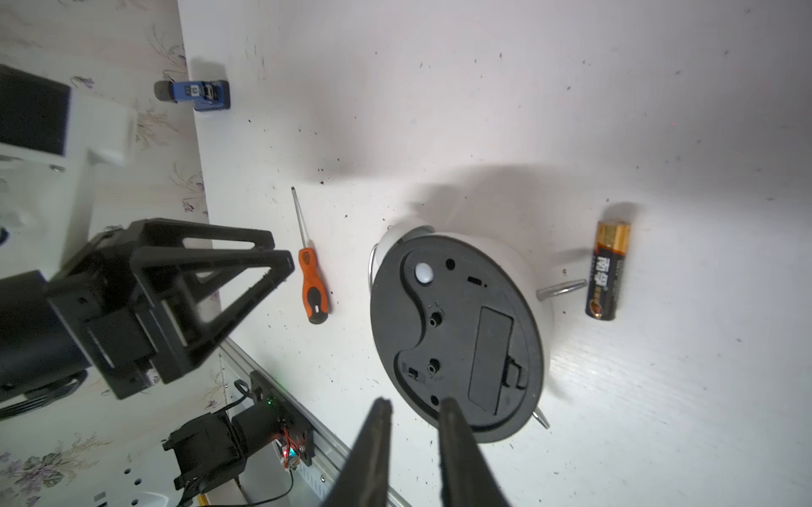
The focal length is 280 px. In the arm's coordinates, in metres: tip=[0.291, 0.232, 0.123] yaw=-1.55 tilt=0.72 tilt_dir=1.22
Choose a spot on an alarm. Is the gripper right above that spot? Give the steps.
Alarm: at (457, 333)
Spot straight below the gripper: (494, 332)
Gap right in the picture ~ -0.021 m
Gap up in the picture ~ -0.009 m
Picture right, in the arm's axes = (cos(yaw), sin(yaw)) = (cos(-1.55), sin(-1.55)) = (0.021, -1.000)
Picture up, in the arm's axes = (-sin(yaw), cos(yaw)) = (1.000, 0.021)
Move = gap right * picture right + gap up * picture up = -0.021 * (0.021, -1.000) + (-0.009) * (1.000, 0.021) = (-0.009, 0.021) m
Target = tip + move = (0.291, 0.232) + (-0.009, 0.021) = (0.282, 0.253) m
Distance to move = sqrt((-0.009)**2 + 0.021**2) = 0.023 m
Lined up (within 0.02 m)? 0.023 >= 0.02, so no
